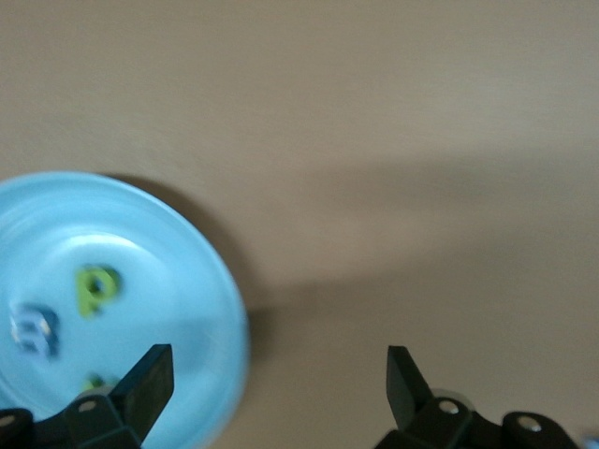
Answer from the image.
1. Say the depth of the pale blue letter at (35,331). Measure in mm. Number only.
234
2. Can you estimate how far the pale blue letter at (35,331) is from the surface at (292,358) (mm)? Number only.
169
3. I'd like the distance from the camera to the surface at (16,356). Measure in mm. Number only.
241
4. Next, the distance between the surface at (570,374) and the surface at (538,77). Measure in mm. Number only.
208
5. Camera-to-surface at (292,358) range (mm)? Number only.
252
